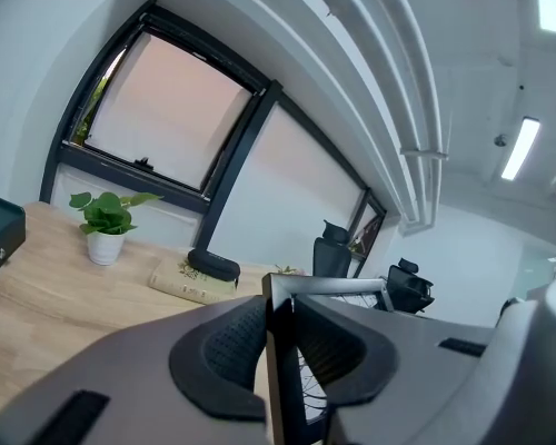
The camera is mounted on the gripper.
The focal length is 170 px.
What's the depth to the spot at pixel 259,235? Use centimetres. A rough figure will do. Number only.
129
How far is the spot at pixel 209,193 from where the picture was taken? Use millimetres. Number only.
938
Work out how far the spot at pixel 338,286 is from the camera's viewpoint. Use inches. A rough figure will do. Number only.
5
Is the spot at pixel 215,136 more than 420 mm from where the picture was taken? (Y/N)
Y
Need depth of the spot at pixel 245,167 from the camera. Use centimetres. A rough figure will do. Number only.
105
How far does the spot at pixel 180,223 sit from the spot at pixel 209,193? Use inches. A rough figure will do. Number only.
10
